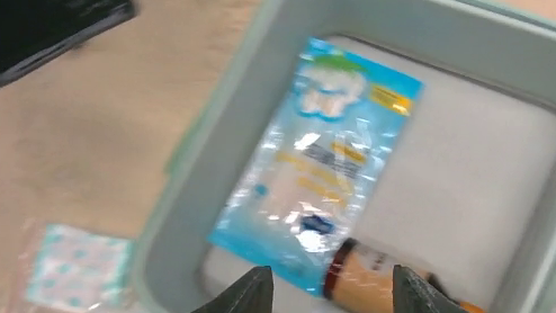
does the gripper need to shift right to line up with the case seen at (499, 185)
A) No
B) Yes
Answer: B
Approach-axis distance from fingertips to the case, please.
A) 13.6 cm
B) 9.1 cm
C) 6.1 cm
Answer: A
